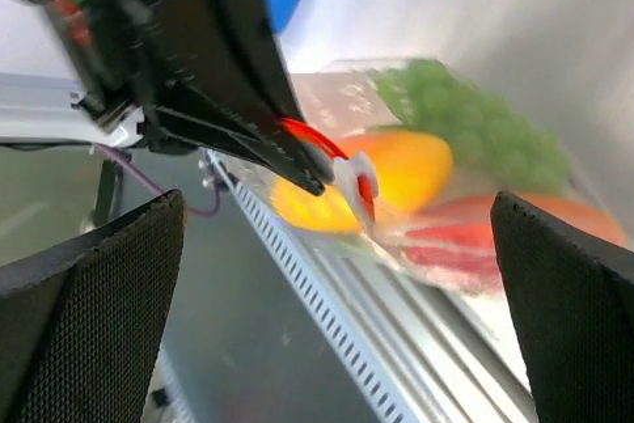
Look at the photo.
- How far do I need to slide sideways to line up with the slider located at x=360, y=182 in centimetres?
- Just about 1.0 cm to the right.
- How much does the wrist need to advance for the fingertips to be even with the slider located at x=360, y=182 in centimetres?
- Looks like 4.5 cm.
